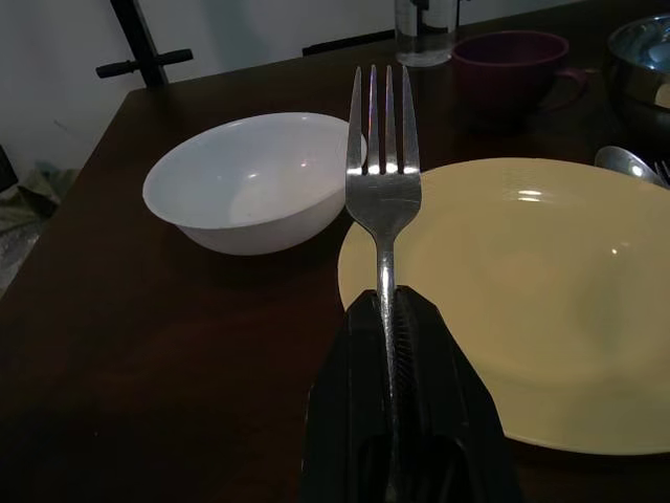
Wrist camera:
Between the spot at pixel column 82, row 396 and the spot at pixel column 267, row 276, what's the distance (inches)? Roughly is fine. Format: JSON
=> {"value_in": 4}
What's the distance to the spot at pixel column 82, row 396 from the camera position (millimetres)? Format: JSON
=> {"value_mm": 217}
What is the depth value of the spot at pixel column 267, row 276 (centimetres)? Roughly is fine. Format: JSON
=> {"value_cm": 26}
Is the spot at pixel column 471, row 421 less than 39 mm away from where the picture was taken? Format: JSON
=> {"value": false}
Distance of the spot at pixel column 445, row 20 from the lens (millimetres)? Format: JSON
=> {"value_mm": 481}
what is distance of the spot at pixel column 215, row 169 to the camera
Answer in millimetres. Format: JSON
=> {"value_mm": 318}
